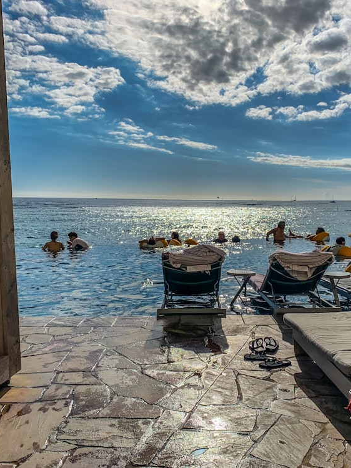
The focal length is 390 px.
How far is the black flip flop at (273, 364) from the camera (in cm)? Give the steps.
Endpoints: (259, 366), (291, 361)
Physical size ~ 31.7 cm
Size in pixels = sqrt((291 - 259)**2 + (366 - 361)**2) = 32 px
Distance from the camera = focal length * physical size / size in pixels = 390 * 31.7 / 32 = 386.3 cm
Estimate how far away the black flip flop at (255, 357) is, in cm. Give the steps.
Endpoints: (243, 357), (268, 357)
Physical size ~ 25.2 cm
Size in pixels = 268 - 243 = 25 px
Distance from the camera = focal length * physical size / size in pixels = 390 * 25.2 / 25 = 393.1 cm
